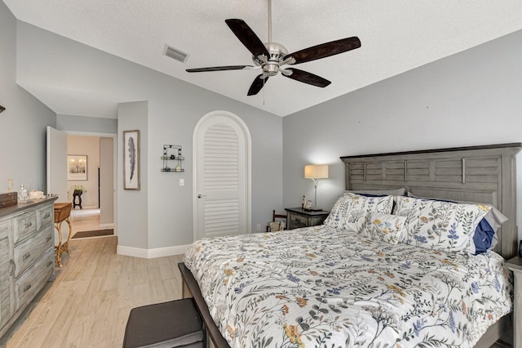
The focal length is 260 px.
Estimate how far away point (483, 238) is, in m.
2.07
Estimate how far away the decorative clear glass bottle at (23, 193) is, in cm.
309.2
